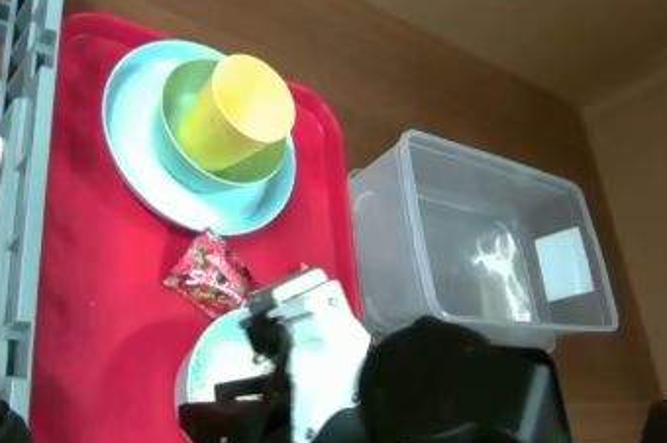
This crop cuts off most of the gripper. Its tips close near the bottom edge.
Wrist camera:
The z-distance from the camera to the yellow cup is 0.482 m.
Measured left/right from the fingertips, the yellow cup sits 0.071 m to the left.
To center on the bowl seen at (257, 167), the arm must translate left.
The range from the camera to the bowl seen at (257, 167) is 0.533 m.
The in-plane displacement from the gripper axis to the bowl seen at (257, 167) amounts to 0.064 m to the left and 0.131 m down.
